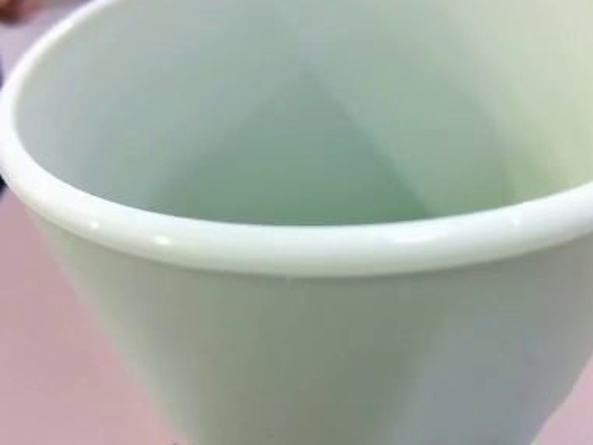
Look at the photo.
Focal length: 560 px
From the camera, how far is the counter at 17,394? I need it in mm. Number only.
199
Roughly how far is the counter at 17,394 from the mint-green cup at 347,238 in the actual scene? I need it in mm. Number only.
206
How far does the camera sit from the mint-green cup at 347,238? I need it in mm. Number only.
41
